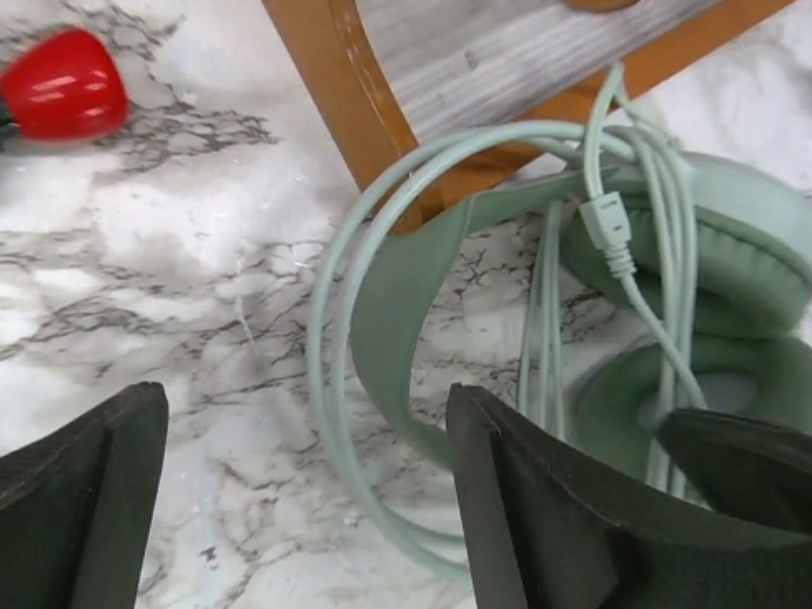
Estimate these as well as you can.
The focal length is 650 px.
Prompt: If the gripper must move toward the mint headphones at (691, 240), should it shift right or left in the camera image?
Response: Right.

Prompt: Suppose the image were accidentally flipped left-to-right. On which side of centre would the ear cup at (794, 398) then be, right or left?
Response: Left.

